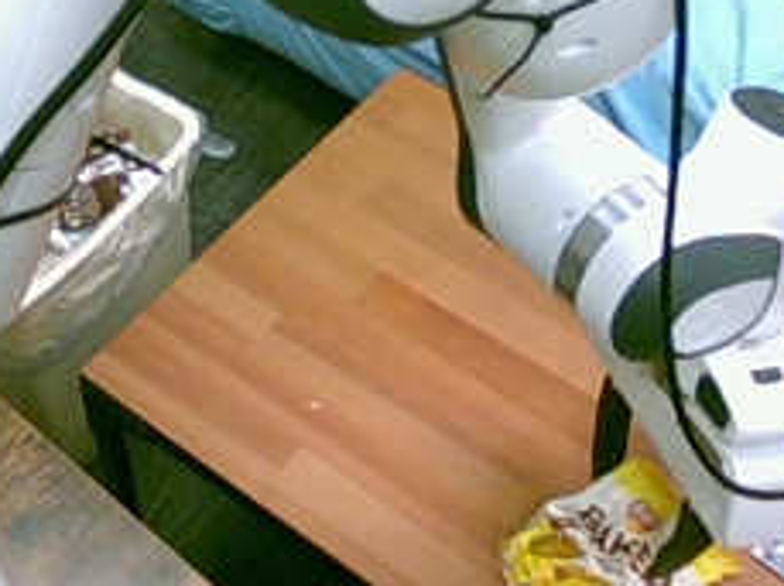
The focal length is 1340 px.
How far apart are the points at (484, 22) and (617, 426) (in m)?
0.486
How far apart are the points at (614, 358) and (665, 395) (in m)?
0.065
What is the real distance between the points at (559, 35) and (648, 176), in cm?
22.1
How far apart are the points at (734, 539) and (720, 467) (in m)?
0.041
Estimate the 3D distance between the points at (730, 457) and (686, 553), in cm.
12.9
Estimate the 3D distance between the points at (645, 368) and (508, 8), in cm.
43.3
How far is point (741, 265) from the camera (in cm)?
68.4
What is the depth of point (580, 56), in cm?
52.6
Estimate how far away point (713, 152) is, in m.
0.709
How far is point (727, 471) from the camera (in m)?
0.775
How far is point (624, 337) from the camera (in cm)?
69.3
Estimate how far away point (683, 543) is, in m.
0.847
